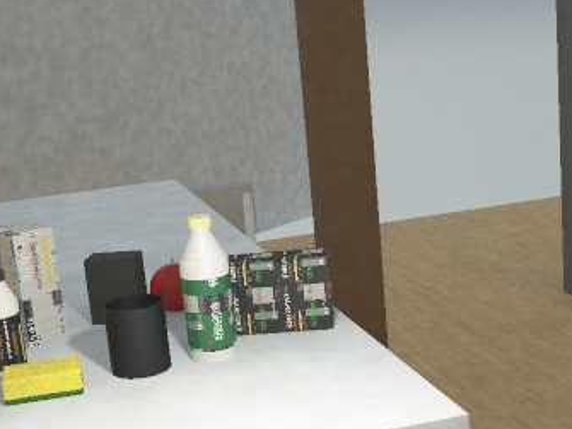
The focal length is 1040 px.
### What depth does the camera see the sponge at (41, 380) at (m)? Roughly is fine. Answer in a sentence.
The sponge at (41, 380) appears at a camera distance of 1.2 m.

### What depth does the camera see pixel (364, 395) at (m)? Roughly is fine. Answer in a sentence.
Pixel (364, 395) appears at a camera distance of 1.2 m.

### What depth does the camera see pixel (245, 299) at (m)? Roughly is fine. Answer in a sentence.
Pixel (245, 299) appears at a camera distance of 1.4 m.

